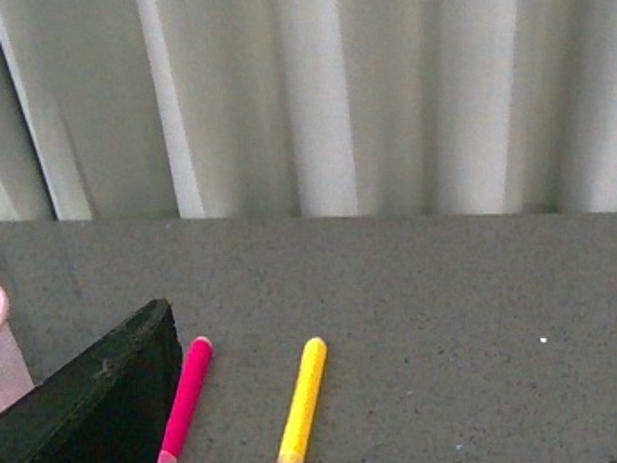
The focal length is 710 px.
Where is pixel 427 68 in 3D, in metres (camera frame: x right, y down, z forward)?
(0.108, -0.149, 0.630)

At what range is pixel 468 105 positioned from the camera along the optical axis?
608 mm

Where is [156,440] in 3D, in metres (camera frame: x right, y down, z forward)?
(-0.020, 0.027, 0.099)

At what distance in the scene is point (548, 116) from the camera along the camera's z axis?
629 millimetres

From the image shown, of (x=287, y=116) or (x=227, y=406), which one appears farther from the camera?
(x=287, y=116)

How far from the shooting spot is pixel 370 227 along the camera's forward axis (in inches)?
25.75

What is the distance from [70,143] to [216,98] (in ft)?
0.463

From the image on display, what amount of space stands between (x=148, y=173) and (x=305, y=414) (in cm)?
35.4

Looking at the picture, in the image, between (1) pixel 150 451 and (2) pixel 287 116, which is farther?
(2) pixel 287 116

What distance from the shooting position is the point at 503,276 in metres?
0.569

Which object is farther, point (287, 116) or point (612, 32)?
point (287, 116)

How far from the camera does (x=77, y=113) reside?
0.659 m

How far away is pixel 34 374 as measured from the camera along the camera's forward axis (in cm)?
53.6

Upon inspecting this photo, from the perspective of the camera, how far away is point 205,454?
1.492ft

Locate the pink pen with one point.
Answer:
(180, 414)

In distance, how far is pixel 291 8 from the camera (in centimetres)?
58.2

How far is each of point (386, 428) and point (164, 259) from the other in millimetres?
273

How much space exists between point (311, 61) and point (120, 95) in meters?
0.193
